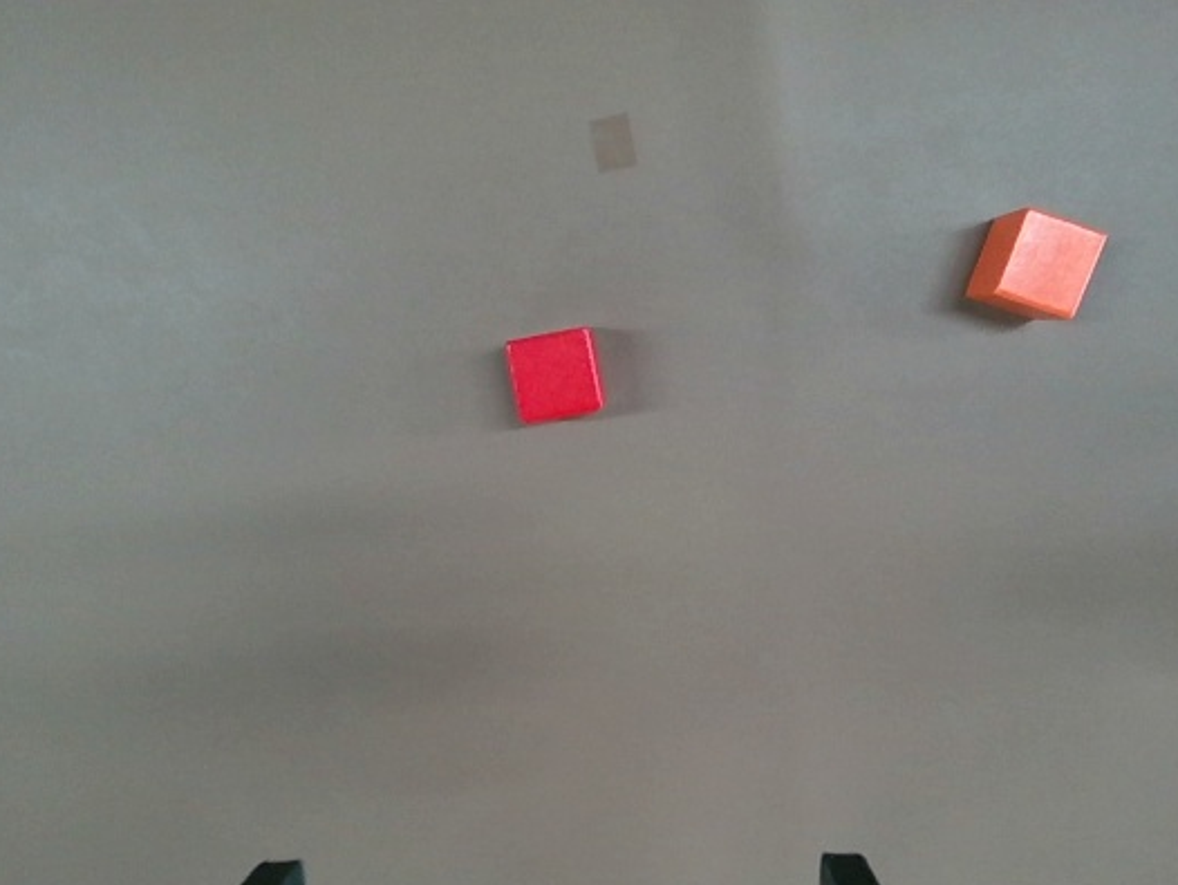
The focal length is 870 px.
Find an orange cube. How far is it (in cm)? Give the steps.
Pixel: (1035, 261)
Edges: (983, 245), (1088, 285)
Span in pixels = √((1088 − 983)² + (285 − 245)²) = 112 px
Actual span ≈ 6.3 cm
Distance from the camera = focal length × actual span ÷ span in pixels = 870 × 6.3 ÷ 112 = 48.9 cm
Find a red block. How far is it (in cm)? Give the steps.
Pixel: (554, 366)
Edges: (514, 384), (600, 367)
Span in pixels = √((600 − 514)² + (384 − 367)²) = 88 px
Actual span ≈ 5.1 cm
Distance from the camera = focal length × actual span ÷ span in pixels = 870 × 5.1 ÷ 88 = 50.4 cm
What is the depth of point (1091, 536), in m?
0.572
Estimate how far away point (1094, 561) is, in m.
0.576
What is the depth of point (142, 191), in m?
0.525
